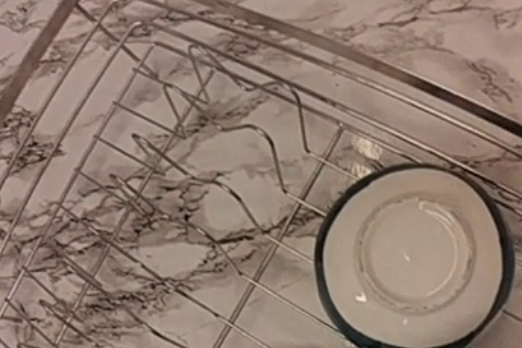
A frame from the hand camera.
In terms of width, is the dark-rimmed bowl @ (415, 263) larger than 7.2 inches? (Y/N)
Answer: N.
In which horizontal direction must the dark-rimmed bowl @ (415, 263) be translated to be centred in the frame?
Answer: Left.
